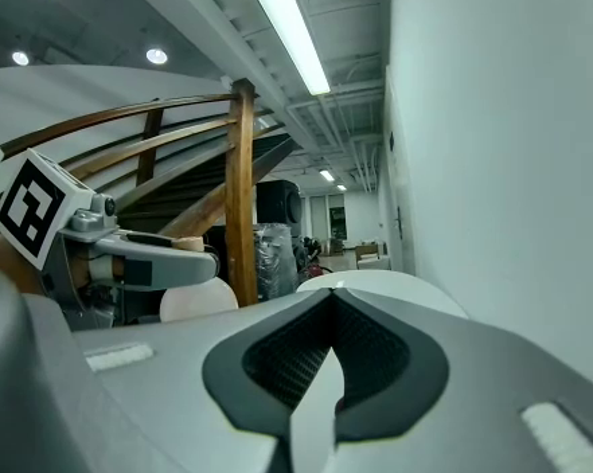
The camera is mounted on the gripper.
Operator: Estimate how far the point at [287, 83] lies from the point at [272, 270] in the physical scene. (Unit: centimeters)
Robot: 184cm
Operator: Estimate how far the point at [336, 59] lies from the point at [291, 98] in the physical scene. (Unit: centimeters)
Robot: 75cm
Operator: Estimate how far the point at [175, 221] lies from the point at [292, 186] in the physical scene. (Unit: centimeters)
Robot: 190cm
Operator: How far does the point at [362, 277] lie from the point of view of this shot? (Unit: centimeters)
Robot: 101cm
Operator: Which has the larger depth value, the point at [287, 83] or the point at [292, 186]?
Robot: The point at [292, 186]
